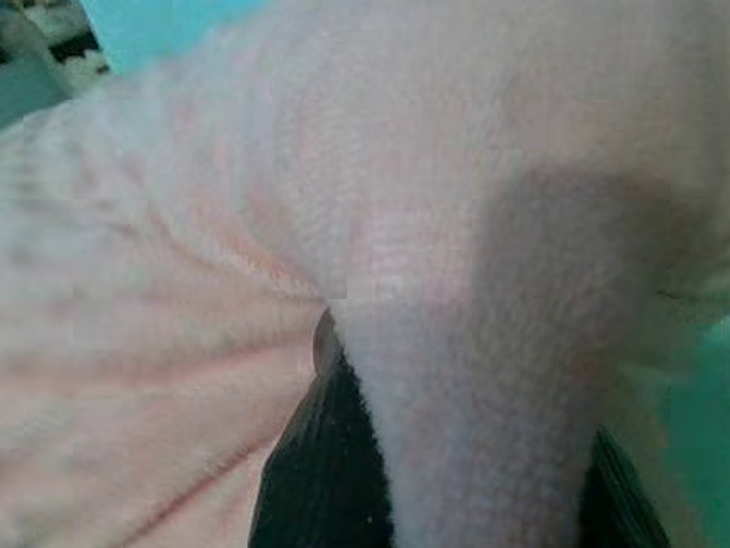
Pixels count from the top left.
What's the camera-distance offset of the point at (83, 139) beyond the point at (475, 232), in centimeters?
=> 7.8 cm.
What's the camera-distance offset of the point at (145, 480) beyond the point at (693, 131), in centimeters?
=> 3.3 cm.
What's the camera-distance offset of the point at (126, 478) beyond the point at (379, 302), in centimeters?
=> 4.8 cm.
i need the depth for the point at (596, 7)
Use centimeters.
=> 7.1 cm.
